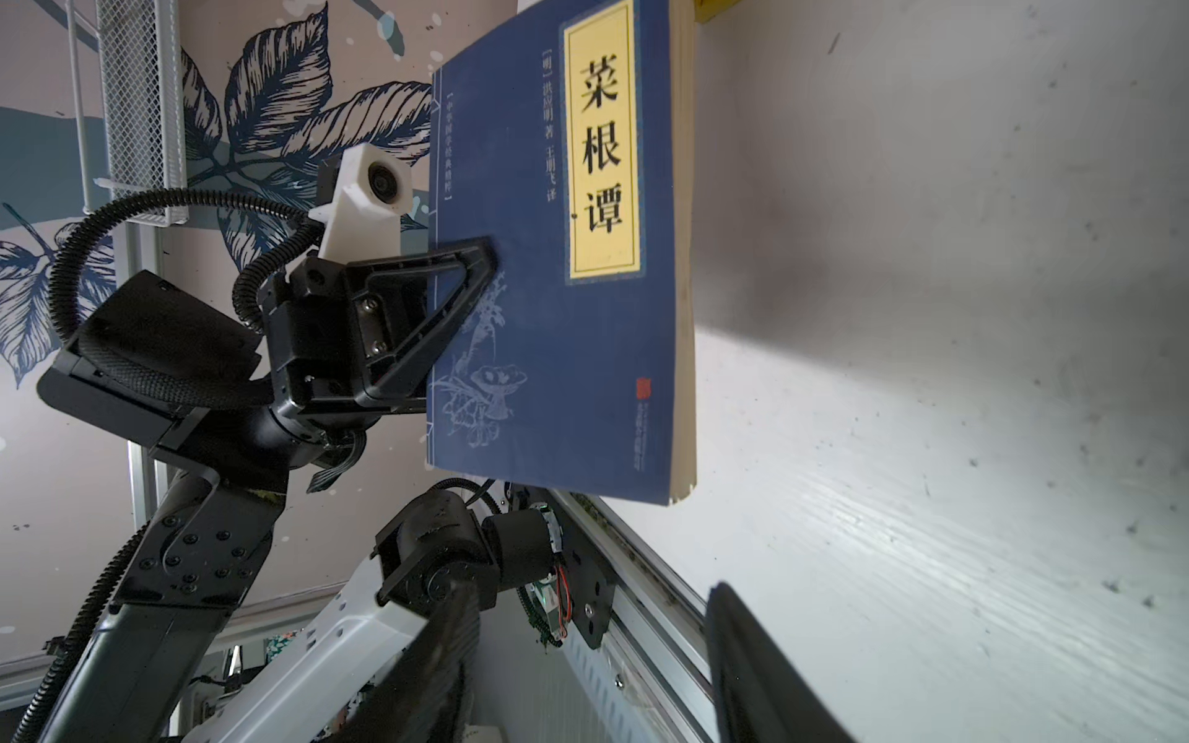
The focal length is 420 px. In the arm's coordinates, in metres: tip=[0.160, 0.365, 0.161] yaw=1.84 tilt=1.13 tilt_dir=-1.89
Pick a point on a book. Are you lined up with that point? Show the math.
Book: at (559, 395)
Where the gripper would land if it went straight down: (901, 508)
Offset right in the image ~ -0.065 m
Offset up in the image ~ 0.043 m
Image right, in the arm's axes = (cos(yaw), sin(yaw)) = (cos(1.84), sin(1.84)) = (-0.266, 0.964)
Image up, in the arm's axes = (-sin(yaw), cos(yaw)) = (-0.964, -0.266)
Move = offset right * image right + offset up * image up = -0.065 * (-0.266, 0.964) + 0.043 * (-0.964, -0.266) = (-0.024, -0.074) m
Target = tip + move = (0.160, 0.365) + (-0.024, -0.074) = (0.136, 0.291) m
Distance to move = sqrt((-0.024)**2 + (-0.074)**2) = 0.078 m
Lined up (within 0.02 m)? 0.078 >= 0.02, so no
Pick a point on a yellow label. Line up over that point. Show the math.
Yellow label: at (601, 39)
Where the gripper would land if it went straight down: (901, 508)
Offset right in the image ~ -0.042 m
Offset up in the image ~ 0.167 m
Image right, in the arm's axes = (cos(yaw), sin(yaw)) = (cos(1.84), sin(1.84)) = (-0.266, 0.964)
Image up, in the arm's axes = (-sin(yaw), cos(yaw)) = (-0.964, -0.266)
Move = offset right * image right + offset up * image up = -0.042 * (-0.266, 0.964) + 0.167 * (-0.964, -0.266) = (-0.150, -0.085) m
Target = tip + move = (0.160, 0.365) + (-0.150, -0.085) = (0.010, 0.280) m
Distance to move = sqrt((-0.150)**2 + (-0.085)**2) = 0.172 m
Lined up already (within 0.02 m)? 0.172 >= 0.02, so no
